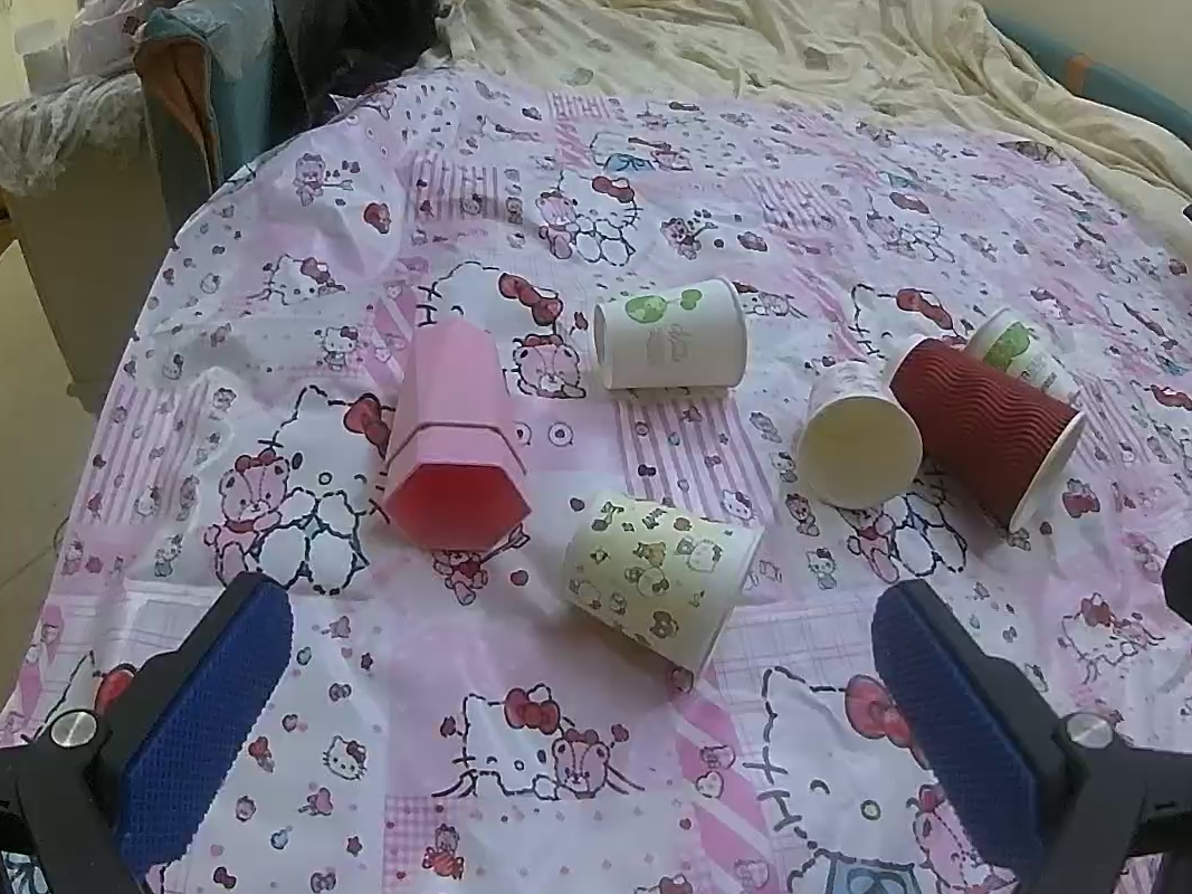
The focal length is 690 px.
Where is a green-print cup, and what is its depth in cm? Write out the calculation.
Position in the image: (665, 336)
Endpoints: (594, 341), (745, 330)
Apparent size = √((745 − 594)² + (341 − 330)²) = 151 px
Real size ≈ 8.9 cm
Distance from the camera = focal length × real size / apparent size = 690 × 8.9 / 151 = 40.7 cm
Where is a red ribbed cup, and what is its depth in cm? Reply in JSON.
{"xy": [994, 431], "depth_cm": 34.6}
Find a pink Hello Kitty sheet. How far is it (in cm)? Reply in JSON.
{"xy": [485, 840], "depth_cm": 20.8}
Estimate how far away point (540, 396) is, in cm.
41.2
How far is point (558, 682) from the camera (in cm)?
27.2
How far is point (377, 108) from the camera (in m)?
0.57
